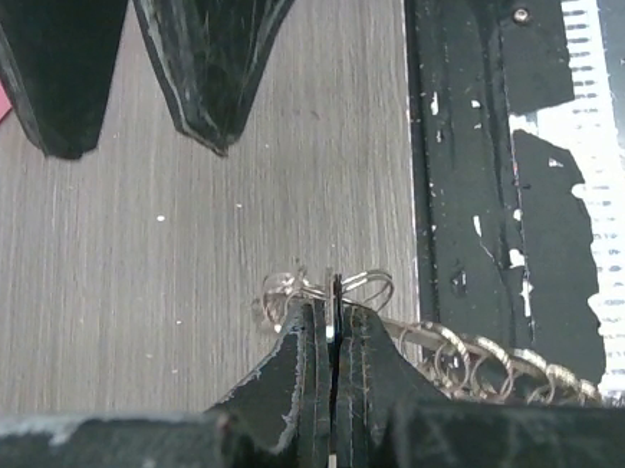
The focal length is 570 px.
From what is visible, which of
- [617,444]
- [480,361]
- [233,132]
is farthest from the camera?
[480,361]

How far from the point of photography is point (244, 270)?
15.99 inches

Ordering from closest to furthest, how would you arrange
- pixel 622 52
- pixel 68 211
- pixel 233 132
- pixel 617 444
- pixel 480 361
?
pixel 617 444 < pixel 233 132 < pixel 480 361 < pixel 622 52 < pixel 68 211

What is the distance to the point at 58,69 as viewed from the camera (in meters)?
0.127

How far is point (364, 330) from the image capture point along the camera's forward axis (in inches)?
4.67

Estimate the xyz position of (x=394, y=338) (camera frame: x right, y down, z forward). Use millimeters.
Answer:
(55, 69, 372)

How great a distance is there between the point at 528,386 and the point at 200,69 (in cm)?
31.3

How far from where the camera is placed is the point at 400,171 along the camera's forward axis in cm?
39.6

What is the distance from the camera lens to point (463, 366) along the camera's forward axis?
0.355m

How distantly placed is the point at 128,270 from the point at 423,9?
293mm

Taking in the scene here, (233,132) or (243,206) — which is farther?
(243,206)

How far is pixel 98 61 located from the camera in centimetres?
13.7

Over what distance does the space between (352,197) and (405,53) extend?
11.6 cm

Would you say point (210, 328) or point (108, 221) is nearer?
point (210, 328)

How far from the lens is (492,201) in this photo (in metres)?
0.376

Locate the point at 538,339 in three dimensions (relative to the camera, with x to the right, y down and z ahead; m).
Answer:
(0.144, 0.067, 0.349)

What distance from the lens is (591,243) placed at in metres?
0.354

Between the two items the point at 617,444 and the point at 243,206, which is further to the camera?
the point at 243,206

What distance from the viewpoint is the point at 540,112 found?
38.1cm

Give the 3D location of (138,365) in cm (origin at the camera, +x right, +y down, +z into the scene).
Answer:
(-12.4, 9.4, 40.8)

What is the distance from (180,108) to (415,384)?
0.213ft

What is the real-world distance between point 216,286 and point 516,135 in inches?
9.25

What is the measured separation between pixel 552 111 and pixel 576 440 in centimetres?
39.0
